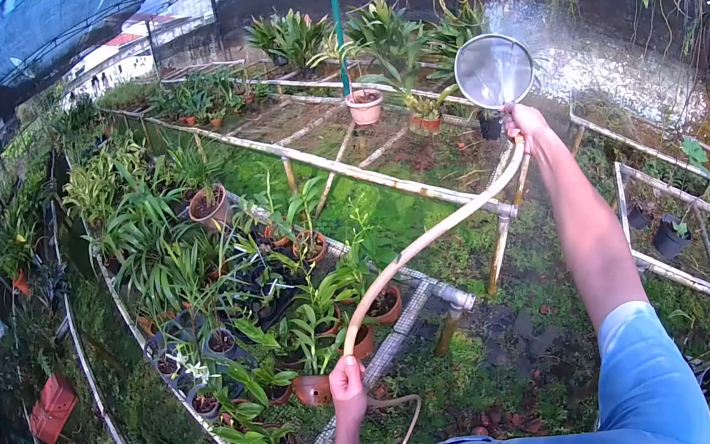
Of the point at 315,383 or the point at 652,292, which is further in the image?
the point at 652,292

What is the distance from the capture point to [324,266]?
1.306 meters

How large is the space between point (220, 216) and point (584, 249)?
155.5cm

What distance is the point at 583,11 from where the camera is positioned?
6.305 feet

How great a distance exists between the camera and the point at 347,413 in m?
0.445

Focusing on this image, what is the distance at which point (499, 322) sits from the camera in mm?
1511

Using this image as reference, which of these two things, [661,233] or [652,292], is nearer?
[661,233]

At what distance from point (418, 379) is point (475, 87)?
133.4 cm

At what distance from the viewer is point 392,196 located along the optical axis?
97.53 inches

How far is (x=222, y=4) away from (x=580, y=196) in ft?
17.904

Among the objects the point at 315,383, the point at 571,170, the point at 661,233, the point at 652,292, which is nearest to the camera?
the point at 571,170

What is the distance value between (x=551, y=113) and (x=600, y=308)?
11.801 feet

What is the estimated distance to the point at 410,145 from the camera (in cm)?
283.8

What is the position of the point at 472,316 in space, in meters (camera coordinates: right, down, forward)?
(0.631, 0.527, 1.561)

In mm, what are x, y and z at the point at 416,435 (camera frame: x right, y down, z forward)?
(235, 984, 1151)

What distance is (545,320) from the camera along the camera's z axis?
57.40 inches

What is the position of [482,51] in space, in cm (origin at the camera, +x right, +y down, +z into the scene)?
(28.5, -40.7, 60.5)

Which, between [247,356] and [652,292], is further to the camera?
[652,292]

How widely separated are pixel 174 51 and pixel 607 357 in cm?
690.7

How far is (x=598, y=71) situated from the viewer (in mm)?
2312

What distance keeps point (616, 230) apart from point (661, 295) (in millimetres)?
2082

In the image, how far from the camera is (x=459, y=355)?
55.81 inches

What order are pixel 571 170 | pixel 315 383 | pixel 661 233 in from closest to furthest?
1. pixel 571 170
2. pixel 315 383
3. pixel 661 233
